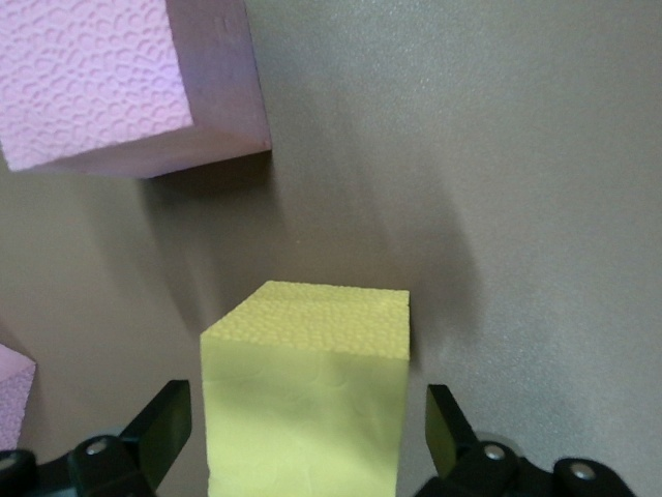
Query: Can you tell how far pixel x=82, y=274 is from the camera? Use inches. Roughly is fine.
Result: 7in
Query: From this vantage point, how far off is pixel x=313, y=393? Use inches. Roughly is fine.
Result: 4in
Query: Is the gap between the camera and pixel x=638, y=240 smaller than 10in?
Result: yes
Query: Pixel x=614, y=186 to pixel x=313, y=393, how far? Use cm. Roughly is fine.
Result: 13cm
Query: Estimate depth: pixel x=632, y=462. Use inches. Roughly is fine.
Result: 6in
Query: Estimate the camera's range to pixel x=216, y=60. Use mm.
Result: 120mm
